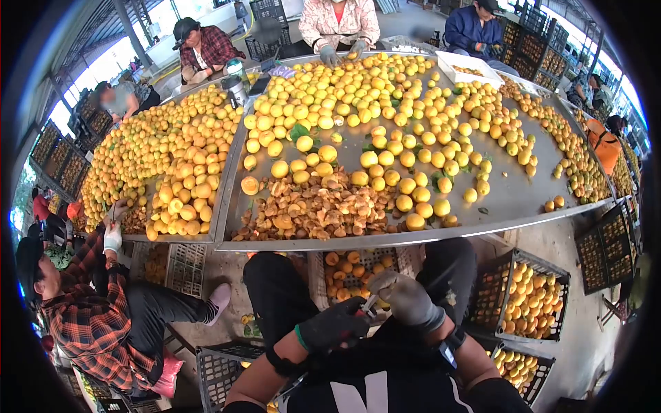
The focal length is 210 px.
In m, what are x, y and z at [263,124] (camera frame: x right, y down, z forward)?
(-0.246, -0.282, 0.663)

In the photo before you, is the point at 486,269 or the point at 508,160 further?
the point at 486,269

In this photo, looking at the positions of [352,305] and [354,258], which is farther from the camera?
[354,258]

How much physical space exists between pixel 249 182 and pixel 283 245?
222mm

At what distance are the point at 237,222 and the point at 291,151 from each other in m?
0.29

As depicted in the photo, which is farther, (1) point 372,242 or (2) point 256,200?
(2) point 256,200

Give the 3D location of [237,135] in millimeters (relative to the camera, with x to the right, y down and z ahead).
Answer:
(-345, -252, 669)

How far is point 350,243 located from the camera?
487mm

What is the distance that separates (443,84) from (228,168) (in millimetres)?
1053

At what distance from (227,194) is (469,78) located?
1.20m

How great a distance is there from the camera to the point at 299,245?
1.590 feet

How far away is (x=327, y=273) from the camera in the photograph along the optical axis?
0.85 m

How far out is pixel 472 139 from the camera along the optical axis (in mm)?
673

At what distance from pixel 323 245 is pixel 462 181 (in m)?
0.47

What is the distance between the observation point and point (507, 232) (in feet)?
2.76

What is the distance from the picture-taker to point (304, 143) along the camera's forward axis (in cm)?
64.5

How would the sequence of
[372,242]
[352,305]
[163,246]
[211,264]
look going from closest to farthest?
[352,305] → [372,242] → [163,246] → [211,264]

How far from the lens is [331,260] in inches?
33.81

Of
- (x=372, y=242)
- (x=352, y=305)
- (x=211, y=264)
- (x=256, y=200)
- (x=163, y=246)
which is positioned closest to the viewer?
(x=352, y=305)

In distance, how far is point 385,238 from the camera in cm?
48.2

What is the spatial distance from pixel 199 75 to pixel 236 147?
793 mm

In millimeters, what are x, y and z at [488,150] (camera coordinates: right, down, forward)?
(596, -216, 638)

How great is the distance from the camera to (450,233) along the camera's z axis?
1.537 ft
